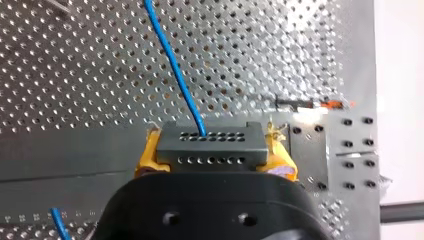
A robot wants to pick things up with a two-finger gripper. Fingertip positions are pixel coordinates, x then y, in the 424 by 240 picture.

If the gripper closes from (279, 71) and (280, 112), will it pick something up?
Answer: No

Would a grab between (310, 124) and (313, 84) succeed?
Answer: Yes

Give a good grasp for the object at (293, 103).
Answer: [[311, 117], [313, 92]]

